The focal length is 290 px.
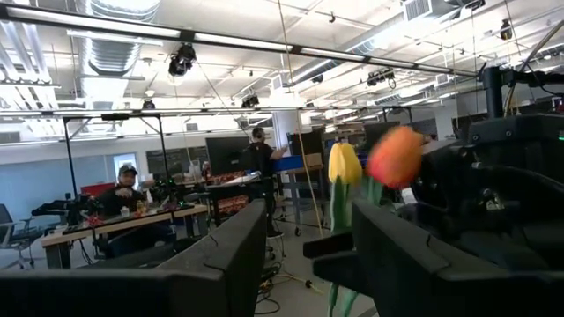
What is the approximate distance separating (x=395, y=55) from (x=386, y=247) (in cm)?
543.1

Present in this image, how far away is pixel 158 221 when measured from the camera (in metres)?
2.537

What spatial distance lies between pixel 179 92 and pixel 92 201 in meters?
3.423

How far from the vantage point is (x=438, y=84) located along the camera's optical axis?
518.6 centimetres

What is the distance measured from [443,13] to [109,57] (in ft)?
13.299

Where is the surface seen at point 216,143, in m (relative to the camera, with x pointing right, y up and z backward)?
(-0.742, 0.187, -3.106)

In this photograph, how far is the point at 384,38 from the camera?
390.2 centimetres

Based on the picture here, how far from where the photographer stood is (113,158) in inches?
185.26

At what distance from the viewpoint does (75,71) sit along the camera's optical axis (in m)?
4.050

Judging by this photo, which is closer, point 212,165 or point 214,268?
point 214,268

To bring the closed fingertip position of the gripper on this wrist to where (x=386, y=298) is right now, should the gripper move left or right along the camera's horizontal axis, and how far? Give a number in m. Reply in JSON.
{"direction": "right", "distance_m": 0.018}

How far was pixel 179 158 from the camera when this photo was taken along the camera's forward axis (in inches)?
193.40

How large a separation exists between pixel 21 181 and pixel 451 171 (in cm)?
604.0

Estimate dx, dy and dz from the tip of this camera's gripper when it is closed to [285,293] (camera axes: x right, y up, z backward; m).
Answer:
(-0.006, -1.122, -2.339)

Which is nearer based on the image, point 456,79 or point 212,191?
point 212,191

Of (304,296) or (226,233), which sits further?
(304,296)

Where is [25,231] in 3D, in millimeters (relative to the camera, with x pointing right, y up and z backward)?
(-3941, -1068, -4305)

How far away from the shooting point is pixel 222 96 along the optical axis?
576.1cm

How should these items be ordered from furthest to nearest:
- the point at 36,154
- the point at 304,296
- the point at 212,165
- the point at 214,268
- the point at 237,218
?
the point at 36,154 > the point at 212,165 > the point at 304,296 > the point at 237,218 > the point at 214,268

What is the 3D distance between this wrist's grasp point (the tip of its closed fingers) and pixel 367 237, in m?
0.026

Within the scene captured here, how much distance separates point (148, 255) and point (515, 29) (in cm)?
582.1

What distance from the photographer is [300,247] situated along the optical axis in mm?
3590

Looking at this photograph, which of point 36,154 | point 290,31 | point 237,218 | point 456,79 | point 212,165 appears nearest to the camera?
point 237,218

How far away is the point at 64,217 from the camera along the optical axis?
2360 millimetres

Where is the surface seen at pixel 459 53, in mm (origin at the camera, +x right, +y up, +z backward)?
(3044, 1879, -4918)

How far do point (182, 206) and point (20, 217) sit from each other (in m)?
3.599

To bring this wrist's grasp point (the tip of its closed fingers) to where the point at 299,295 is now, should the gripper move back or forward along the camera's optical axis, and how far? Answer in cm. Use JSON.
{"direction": "forward", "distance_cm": 226.7}
